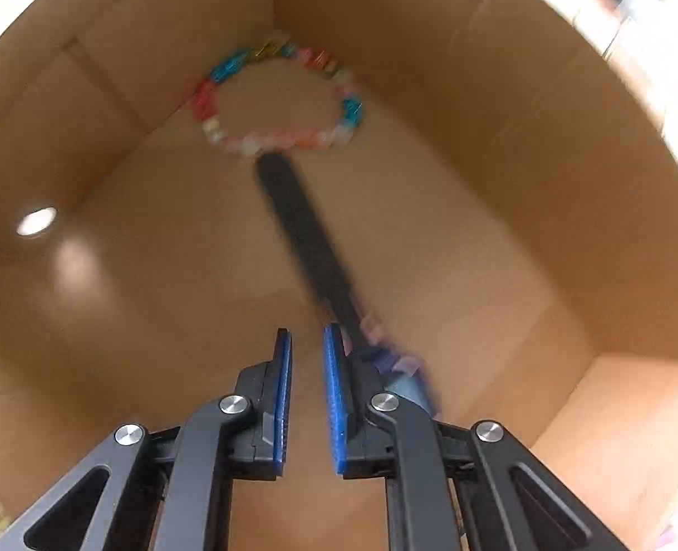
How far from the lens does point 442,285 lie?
0.17 m

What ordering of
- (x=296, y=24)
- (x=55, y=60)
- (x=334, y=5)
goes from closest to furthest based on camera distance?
(x=55, y=60) < (x=334, y=5) < (x=296, y=24)

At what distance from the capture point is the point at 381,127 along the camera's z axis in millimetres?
175

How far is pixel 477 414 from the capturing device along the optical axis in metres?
0.17

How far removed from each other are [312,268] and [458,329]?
0.08 metres

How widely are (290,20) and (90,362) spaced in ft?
0.80

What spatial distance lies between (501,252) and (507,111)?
0.08 metres

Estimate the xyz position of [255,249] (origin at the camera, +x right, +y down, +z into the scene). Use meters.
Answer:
(-0.041, -0.013, 0.166)

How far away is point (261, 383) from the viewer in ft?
0.29

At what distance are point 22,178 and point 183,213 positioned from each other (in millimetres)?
96

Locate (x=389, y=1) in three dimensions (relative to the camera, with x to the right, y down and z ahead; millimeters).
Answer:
(28, -127, 121)

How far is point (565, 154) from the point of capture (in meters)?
0.12

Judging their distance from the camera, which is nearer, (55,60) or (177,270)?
(55,60)

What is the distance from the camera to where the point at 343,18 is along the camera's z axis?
14.8 centimetres

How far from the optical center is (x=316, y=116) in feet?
0.56

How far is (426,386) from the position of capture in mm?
166

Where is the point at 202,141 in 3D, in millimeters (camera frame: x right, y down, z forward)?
(-74, -74, 167)

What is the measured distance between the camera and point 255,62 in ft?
0.58

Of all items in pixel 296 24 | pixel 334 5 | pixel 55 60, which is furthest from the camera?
pixel 296 24

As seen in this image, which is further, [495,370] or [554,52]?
[495,370]

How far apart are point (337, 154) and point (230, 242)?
0.236ft

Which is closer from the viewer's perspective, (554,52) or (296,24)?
(554,52)

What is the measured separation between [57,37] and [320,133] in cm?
14.3
